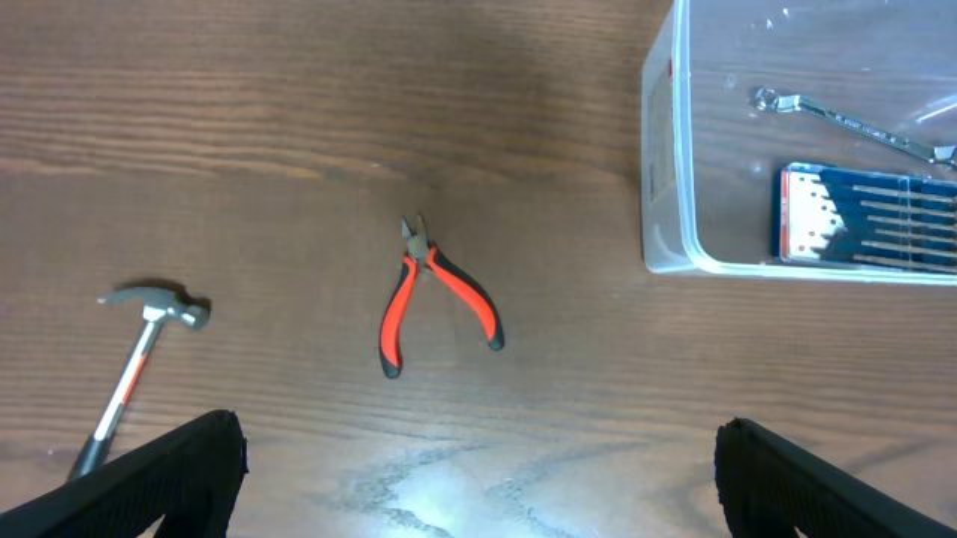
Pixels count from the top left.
Would a gripper nudging the container at pixel (859, 54) straight to the image's closest side edge push it left or right? Answer: Right.
From the camera's view, which side of the gripper is the hammer at pixel (168, 305) not on, left or right? Answer: Right.
On which side of the hammer at pixel (168, 305), right or left as the camera sees it, should a brace go so it doesn't tip when the gripper pushes it sideways? Answer: Left.
